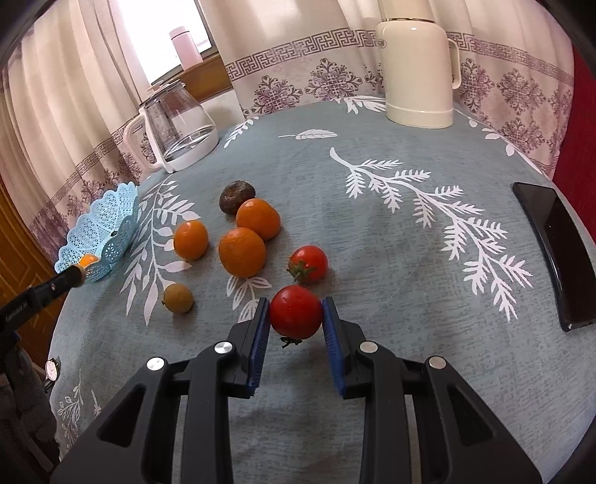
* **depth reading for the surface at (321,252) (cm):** 16.0
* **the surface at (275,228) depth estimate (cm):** 19.9
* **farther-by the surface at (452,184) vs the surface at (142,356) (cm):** 3.8
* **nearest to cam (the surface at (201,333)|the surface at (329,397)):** surface at (329,397)
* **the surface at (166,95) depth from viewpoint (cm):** 33.9
